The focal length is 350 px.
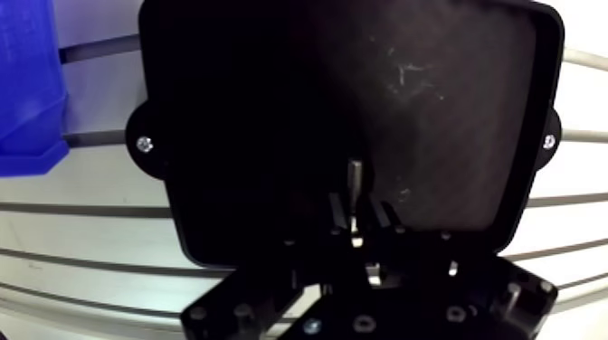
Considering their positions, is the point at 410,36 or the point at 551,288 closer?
the point at 551,288

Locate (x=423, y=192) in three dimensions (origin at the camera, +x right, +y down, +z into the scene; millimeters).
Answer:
(72, 10, 178)

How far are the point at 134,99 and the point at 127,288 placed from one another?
150 mm

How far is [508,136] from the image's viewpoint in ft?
0.529

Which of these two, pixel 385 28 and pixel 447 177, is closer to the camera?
pixel 385 28

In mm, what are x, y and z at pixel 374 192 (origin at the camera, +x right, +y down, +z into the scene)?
(43, 10, 177)

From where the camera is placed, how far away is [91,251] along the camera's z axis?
216mm

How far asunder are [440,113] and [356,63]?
0.160 ft

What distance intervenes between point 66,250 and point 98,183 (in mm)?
78

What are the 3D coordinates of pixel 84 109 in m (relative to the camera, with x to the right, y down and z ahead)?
(-0.114, -0.035, 0.165)

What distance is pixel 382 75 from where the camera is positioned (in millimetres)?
149

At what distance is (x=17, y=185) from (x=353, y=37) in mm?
236

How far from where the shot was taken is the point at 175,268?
22.3 centimetres

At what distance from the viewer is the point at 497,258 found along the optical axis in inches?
4.41

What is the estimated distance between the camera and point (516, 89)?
0.487 ft

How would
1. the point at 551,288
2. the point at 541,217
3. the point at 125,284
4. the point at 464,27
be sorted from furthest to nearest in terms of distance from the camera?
1. the point at 125,284
2. the point at 541,217
3. the point at 464,27
4. the point at 551,288

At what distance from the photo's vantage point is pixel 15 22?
0.358 feet

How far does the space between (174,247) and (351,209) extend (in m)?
0.115

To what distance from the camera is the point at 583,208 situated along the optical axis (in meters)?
0.195

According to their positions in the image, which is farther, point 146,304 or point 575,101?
point 146,304

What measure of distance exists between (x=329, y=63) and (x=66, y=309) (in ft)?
1.005

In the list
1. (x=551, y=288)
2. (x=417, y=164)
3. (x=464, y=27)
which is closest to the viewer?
(x=551, y=288)

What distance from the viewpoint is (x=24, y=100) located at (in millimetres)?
124
